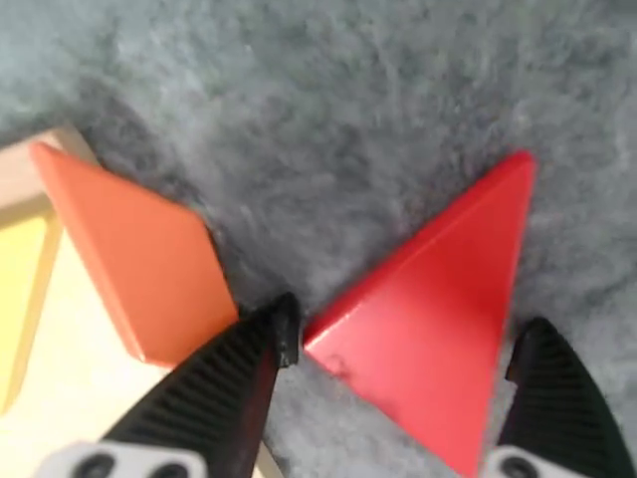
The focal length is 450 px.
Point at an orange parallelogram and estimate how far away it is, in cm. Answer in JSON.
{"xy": [134, 264], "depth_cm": 9.6}
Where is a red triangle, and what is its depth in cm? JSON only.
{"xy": [428, 329], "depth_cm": 11.6}
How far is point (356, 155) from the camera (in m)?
0.10
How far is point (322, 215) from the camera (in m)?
0.11
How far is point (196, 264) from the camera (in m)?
0.11
